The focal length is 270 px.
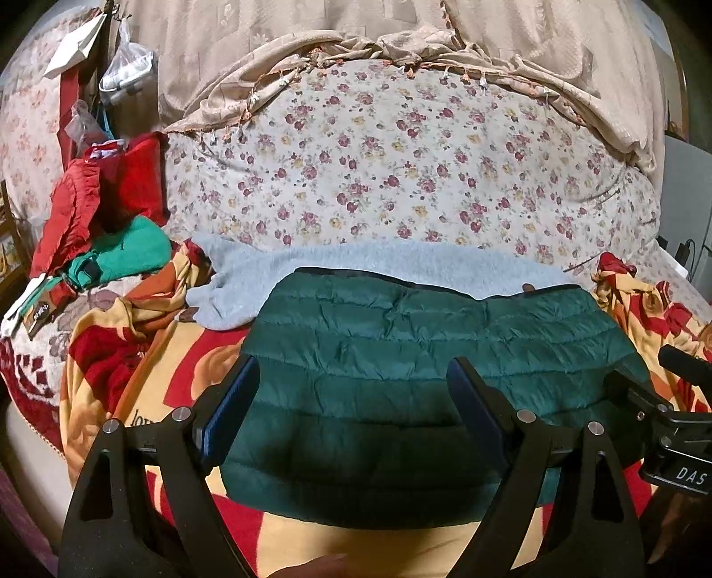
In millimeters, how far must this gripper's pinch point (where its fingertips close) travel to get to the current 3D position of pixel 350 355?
90

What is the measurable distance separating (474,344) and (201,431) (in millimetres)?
218

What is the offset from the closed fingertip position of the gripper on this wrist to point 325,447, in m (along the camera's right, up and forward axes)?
(-0.017, -0.066, 0.027)

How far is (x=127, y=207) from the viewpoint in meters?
0.485

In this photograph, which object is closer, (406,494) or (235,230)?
(406,494)

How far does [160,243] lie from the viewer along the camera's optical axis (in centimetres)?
47.8

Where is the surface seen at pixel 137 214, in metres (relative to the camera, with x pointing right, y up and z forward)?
(-0.540, 0.191, 0.512)

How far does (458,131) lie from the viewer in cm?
50.0

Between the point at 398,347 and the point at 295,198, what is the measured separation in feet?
1.510

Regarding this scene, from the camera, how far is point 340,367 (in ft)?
0.686

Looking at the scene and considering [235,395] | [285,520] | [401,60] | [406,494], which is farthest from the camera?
[401,60]

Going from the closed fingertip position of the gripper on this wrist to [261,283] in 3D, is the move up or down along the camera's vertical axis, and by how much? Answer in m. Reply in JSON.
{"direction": "up", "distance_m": 0.048}

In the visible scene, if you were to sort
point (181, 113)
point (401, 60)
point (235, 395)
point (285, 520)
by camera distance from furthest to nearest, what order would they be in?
point (181, 113), point (401, 60), point (285, 520), point (235, 395)

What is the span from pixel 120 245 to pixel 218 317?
315 mm

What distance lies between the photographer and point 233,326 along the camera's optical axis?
1.256ft

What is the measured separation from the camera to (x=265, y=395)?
185mm

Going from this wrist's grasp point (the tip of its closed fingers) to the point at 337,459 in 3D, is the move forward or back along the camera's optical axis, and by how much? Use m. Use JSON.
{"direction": "forward", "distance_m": 0.021}

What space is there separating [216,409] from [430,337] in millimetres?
195

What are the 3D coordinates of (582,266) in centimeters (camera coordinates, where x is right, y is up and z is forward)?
(54.6, 5.9, 48.2)

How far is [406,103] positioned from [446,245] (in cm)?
33.8

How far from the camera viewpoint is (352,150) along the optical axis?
539 mm

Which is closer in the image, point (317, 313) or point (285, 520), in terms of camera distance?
point (285, 520)

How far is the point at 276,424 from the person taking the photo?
16.7 cm

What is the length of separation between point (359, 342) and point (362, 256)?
0.302 meters

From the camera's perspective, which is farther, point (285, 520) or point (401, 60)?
point (401, 60)

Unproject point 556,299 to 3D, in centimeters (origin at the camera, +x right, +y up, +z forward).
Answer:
(26.9, -1.1, 29.0)

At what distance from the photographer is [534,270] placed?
18.57 inches
